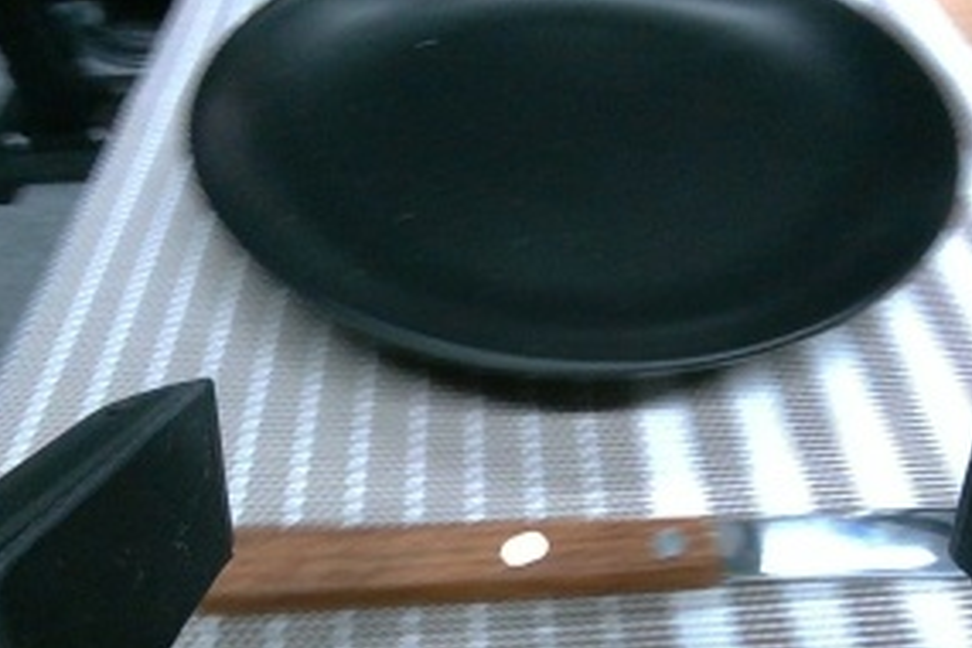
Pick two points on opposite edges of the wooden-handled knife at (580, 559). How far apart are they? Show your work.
True size: about 1.4 cm
Opposite edges: (579, 521), (581, 596)
Size in pixels = sqrt((581 - 579)^2 + (596 - 521)^2) = 75 px
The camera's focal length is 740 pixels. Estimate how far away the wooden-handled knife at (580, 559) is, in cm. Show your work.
Depth = focal length * true size / size in pixels = 740 * 1.4 / 75 = 13.8 cm
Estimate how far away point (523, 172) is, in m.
0.217
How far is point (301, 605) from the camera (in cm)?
13.4
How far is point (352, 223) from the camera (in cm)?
19.9
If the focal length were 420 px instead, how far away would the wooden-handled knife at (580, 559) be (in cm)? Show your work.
Depth = focal length * true size / size in pixels = 420 * 1.4 / 75 = 7.8 cm
